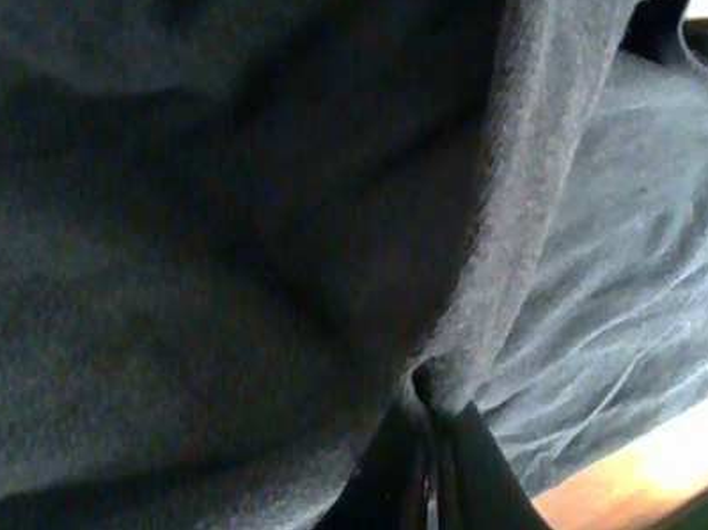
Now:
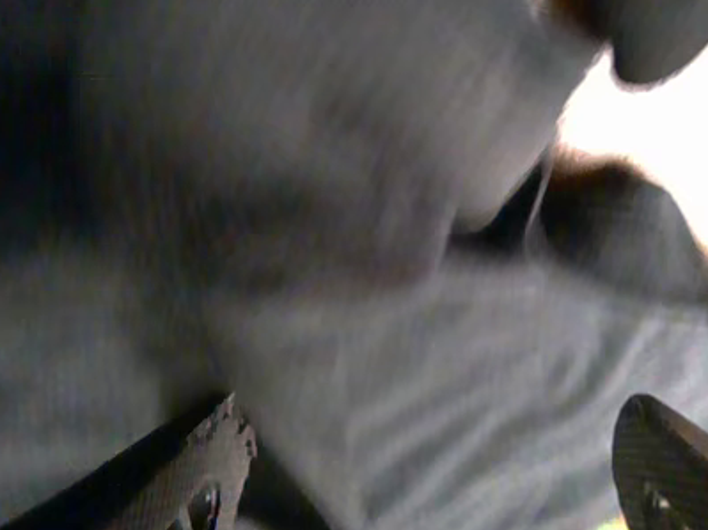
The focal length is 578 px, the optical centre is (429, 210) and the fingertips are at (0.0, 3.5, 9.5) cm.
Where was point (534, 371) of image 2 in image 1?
[639, 225]
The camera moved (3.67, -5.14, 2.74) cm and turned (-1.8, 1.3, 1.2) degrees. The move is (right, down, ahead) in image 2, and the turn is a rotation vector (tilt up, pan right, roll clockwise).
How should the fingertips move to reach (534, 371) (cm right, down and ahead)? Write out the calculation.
Same point in image 1: (639, 225)
Lens distortion: small
Without the rotation = (639, 225) rotated by (1.8, -1.3, -1.2) degrees = (624, 203)
Disparity in y = 203 - 371 = -168 px
Pixels from centre = 203 - 210 = -7 px
Depth = (focal length · move down - pixels from centre · move ahead) / disparity = (578 · (-5.14) - (-7) · 2.74) / (-168) = (-2970.92 - (-19.18)) / (-168) = -2951.74 / (-168) = 17.6 cm
Right of the camera = (x - centre x) · depth / focal length = (534 - 429) · 17.6 / 578 = 3.2 cm
Down from the camera = (y - centre y) · depth / focal length = (371 - 210) · 17.6 / 578 = 4.9 cm
From the fingertips = (right, down, depth) - fingertips = (3.2, 4.9, 17.6) - (0.0, 3.5, 9.5) = (3.2, 1.4, 8.1) cm
Is that point where the fingertips would close? no
